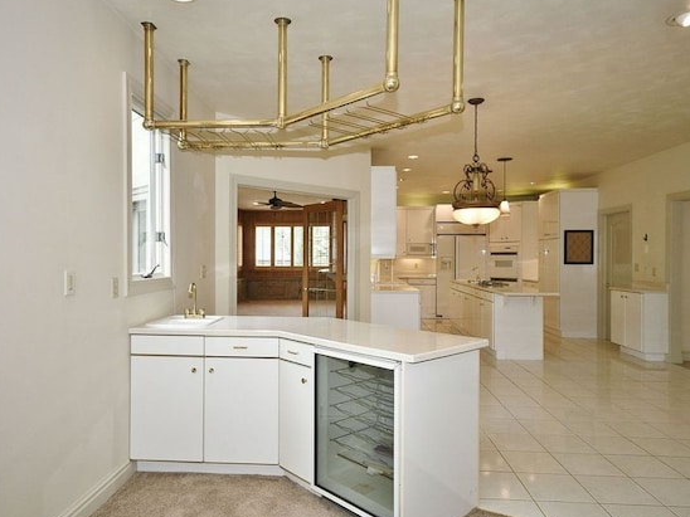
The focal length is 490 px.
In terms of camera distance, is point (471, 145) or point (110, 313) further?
point (471, 145)

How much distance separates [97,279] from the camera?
248 centimetres

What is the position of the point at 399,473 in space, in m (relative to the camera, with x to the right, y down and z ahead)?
(0.24, 0.95, 2.17)

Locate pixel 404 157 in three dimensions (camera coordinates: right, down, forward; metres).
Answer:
(0.81, -1.37, 6.65)

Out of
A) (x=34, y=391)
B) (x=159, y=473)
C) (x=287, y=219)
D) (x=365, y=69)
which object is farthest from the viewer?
(x=287, y=219)

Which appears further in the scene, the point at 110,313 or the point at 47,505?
the point at 110,313

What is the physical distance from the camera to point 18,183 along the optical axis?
1.91 meters

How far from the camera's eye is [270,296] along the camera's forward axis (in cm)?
1297

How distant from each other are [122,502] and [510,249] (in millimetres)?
8395

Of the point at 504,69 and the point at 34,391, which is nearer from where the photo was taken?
the point at 34,391

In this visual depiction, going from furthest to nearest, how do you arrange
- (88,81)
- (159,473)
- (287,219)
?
(287,219)
(159,473)
(88,81)

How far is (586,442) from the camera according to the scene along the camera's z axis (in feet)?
11.5

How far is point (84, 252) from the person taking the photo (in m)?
2.37

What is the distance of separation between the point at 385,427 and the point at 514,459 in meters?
1.27

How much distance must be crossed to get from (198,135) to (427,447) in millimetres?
2846

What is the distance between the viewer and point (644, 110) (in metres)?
4.54

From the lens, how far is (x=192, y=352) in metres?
2.85

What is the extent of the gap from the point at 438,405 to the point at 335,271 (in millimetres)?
3536

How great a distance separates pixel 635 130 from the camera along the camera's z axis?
5.25 metres

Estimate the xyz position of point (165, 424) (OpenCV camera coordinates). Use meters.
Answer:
(-1.06, 0.98, 2.85)

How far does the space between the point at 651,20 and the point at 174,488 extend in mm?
3783

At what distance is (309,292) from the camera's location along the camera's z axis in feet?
19.5

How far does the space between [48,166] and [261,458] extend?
1.92 metres
